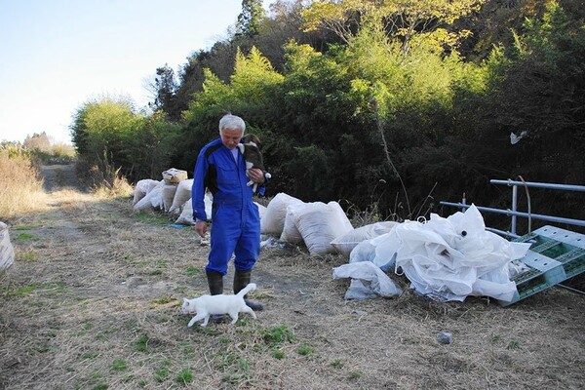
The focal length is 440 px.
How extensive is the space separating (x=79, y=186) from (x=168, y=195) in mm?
10340

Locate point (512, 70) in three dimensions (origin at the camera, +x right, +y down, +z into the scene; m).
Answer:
(3.22, -1.82, 6.47)

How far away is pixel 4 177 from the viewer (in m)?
10.4

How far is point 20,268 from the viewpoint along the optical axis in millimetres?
4281

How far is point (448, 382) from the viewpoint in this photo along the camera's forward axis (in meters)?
2.11

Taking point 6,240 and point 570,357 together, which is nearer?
point 570,357

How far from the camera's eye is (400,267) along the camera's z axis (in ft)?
11.4

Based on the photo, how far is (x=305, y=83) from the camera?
1090 centimetres

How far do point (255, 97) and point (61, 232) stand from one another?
8.45m

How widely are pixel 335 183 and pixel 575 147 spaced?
5270mm

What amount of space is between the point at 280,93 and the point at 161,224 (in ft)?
18.9

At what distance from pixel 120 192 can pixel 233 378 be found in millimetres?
12237

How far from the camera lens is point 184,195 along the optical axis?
761cm

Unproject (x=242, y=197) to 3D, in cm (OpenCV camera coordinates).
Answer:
(-33, 2, 288)

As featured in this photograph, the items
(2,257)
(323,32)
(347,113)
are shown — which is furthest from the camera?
(323,32)

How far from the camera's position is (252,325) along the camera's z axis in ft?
9.00

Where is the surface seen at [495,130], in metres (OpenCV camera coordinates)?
(3.36, -1.07, 7.31)

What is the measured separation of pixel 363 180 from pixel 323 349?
25.0ft

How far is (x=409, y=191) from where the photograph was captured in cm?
909

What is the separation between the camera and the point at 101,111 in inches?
682

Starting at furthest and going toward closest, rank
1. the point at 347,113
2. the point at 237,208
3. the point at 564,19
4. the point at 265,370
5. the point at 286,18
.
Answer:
the point at 286,18, the point at 347,113, the point at 564,19, the point at 237,208, the point at 265,370

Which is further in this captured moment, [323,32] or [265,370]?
[323,32]

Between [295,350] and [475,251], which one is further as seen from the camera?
[475,251]
